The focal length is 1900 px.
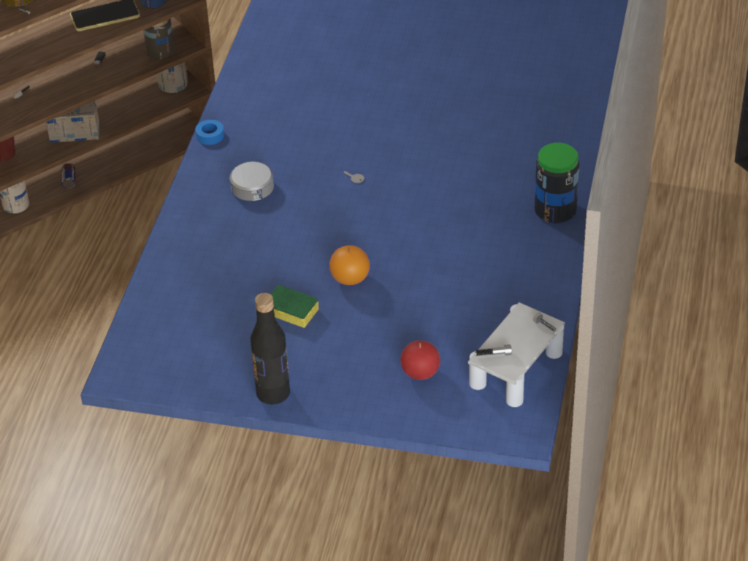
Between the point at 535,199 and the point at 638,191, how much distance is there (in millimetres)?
552

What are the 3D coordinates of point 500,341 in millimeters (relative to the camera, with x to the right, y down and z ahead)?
(221, 107, 3327)

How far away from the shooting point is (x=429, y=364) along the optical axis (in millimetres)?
3318

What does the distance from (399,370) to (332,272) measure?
0.251m

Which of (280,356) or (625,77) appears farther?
(280,356)

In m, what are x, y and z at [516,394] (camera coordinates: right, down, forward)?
(0.246, 0.196, 3.284)

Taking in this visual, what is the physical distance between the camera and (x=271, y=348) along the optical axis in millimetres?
3231

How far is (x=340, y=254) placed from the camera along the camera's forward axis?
349.9 centimetres

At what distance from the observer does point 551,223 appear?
143.36 inches

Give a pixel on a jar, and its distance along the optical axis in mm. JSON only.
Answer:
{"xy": [556, 182], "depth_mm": 3562}

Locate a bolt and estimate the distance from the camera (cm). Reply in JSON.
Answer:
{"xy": [540, 319], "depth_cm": 334.5}

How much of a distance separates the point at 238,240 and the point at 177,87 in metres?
1.228

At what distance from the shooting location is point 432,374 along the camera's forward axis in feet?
10.941

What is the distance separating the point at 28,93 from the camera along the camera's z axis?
457.0 cm

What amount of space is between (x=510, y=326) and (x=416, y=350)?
0.579ft

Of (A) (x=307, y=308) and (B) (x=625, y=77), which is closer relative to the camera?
(B) (x=625, y=77)

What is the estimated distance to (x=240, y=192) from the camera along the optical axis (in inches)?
145.54

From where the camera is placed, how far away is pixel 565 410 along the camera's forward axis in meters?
4.188

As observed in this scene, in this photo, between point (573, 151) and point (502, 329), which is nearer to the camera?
point (502, 329)
